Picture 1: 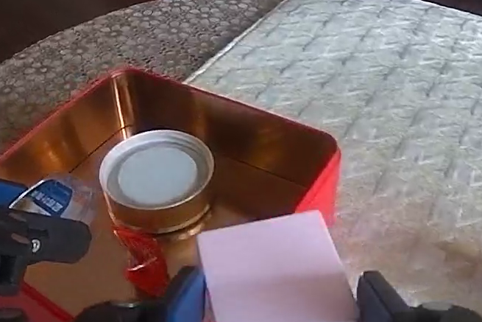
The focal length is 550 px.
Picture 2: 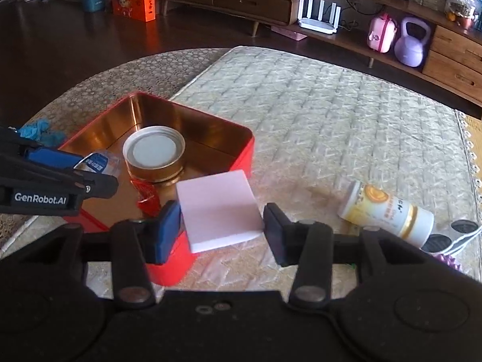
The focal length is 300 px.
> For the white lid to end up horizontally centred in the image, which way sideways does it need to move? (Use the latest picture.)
right
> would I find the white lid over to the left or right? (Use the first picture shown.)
left
